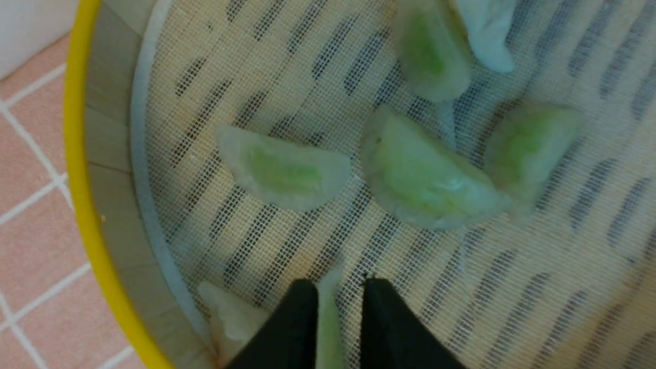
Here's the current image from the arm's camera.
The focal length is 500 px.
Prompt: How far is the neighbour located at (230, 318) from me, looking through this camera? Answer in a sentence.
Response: The neighbour located at (230, 318) lies at roughly 0.159 m from the camera.

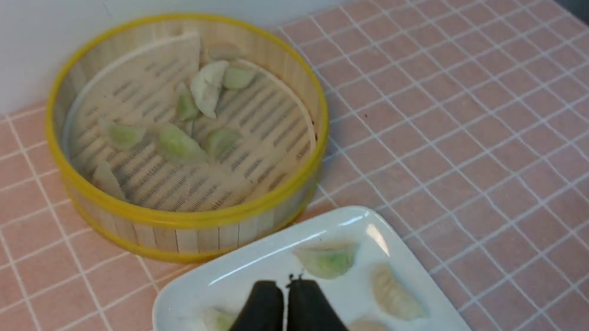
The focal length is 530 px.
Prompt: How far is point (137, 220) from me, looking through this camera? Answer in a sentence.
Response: Point (137, 220) lies at roughly 0.413 m from the camera.

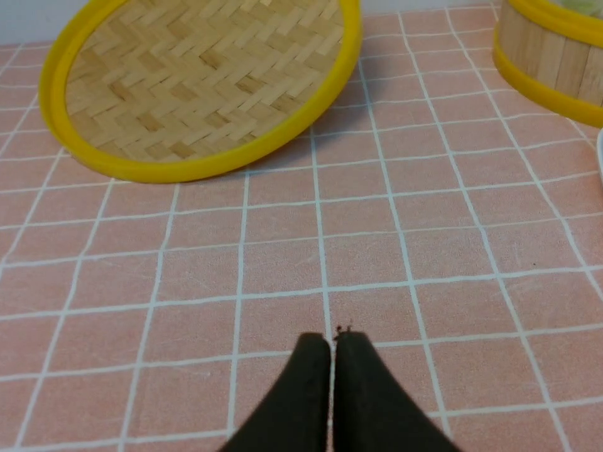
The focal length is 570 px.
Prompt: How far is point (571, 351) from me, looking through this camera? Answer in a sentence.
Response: Point (571, 351) lies at roughly 0.271 m from the camera.

